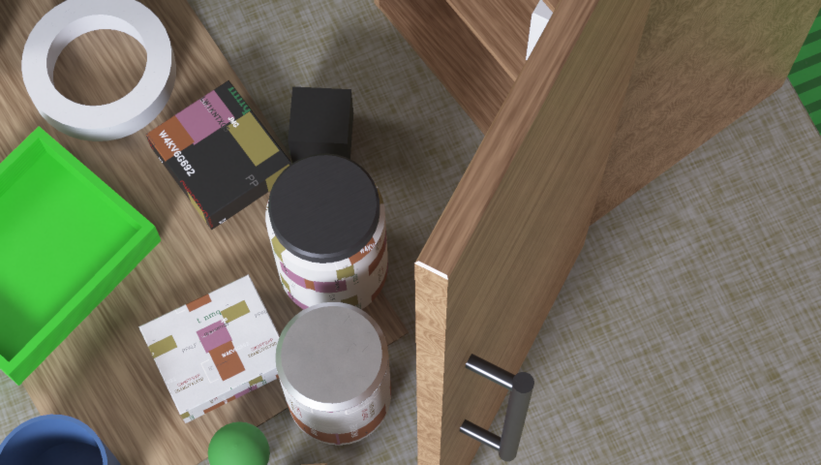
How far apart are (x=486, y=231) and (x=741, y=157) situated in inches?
24.59

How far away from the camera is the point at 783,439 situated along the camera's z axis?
3.845 ft

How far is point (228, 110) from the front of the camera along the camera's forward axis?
122.8 cm

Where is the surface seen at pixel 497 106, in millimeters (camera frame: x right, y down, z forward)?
(66, -96, 1253)

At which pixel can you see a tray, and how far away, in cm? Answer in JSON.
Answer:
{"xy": [58, 249], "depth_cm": 121.8}

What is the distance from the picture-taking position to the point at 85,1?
1.263m

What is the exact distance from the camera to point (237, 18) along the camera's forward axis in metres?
1.287

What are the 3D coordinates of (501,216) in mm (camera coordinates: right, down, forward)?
(37, -7, 684)

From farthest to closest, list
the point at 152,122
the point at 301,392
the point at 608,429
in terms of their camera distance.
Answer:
the point at 152,122 > the point at 608,429 > the point at 301,392

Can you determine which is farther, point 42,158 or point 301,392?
point 42,158

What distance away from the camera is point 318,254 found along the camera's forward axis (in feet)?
3.540

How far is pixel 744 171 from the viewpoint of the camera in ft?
4.070

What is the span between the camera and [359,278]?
1132 mm

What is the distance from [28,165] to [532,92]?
675mm

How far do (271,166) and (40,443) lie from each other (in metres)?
0.257

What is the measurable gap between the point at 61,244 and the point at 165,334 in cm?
11.6

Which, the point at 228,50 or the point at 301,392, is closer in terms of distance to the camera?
the point at 301,392

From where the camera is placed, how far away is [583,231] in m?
1.150
